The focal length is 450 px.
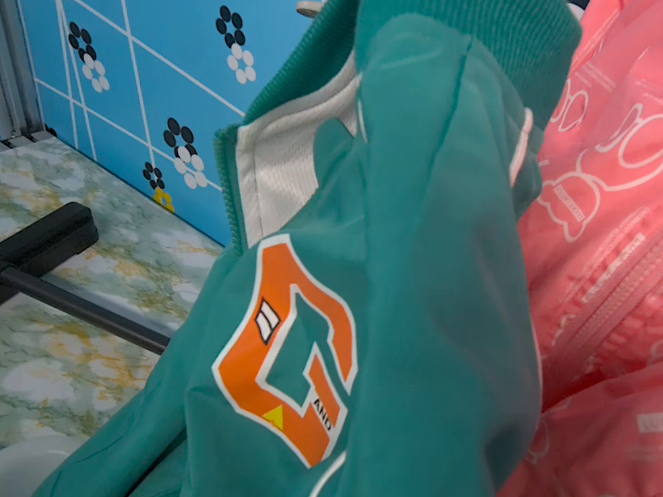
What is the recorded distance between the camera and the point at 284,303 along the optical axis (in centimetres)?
19.5

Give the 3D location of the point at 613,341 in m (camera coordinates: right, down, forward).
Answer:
(0.127, 0.039, 0.179)

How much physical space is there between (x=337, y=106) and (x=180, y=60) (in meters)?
0.501

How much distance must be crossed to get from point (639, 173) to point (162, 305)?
545mm

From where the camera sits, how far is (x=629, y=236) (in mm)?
165

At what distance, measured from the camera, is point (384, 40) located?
0.114 meters

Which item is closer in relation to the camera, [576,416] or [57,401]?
[576,416]

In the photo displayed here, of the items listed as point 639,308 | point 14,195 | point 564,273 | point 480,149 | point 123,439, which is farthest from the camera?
point 14,195

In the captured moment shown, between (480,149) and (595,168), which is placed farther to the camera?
(595,168)

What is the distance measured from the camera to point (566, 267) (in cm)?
19.0

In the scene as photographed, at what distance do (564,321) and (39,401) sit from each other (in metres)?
0.487

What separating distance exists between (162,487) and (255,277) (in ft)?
0.372

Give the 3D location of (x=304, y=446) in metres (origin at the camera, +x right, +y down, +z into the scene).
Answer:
(-0.010, 0.079, 0.194)

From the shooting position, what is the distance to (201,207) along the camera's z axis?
703mm

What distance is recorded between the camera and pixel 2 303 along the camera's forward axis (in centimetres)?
55.3

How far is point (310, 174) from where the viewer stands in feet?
0.646

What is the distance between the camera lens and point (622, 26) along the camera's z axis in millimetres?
235

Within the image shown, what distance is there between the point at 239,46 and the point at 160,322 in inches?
12.05

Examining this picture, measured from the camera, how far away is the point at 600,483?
0.478ft

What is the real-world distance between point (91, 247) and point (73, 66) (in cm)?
25.0

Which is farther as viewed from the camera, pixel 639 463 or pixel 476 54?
pixel 639 463

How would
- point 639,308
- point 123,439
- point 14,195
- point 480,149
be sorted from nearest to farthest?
1. point 480,149
2. point 639,308
3. point 123,439
4. point 14,195

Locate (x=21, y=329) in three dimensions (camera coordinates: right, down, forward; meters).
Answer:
(-0.304, 0.082, 0.540)
